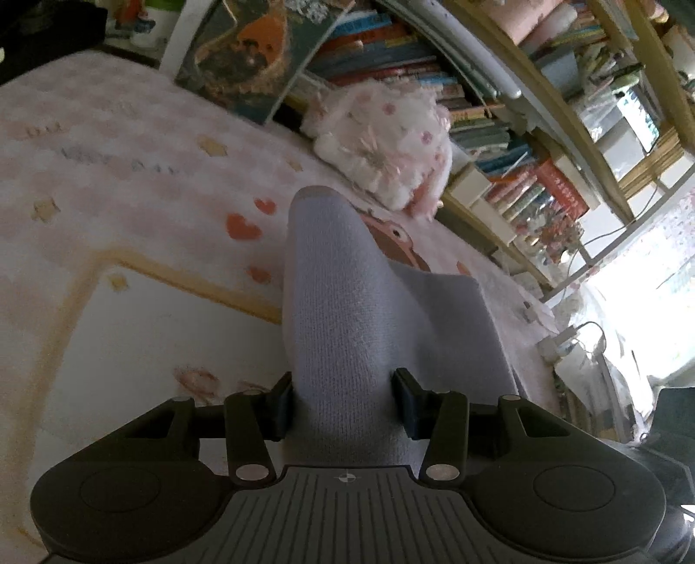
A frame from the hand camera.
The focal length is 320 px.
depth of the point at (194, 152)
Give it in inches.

about 11.3 inches

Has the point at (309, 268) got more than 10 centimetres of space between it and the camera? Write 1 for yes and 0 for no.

1

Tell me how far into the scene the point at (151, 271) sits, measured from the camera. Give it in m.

about 0.193 metres

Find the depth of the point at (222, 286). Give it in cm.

about 22.4 centimetres

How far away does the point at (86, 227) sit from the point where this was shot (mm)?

about 174 millimetres

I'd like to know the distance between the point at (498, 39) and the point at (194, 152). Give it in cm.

about 44.0 centimetres

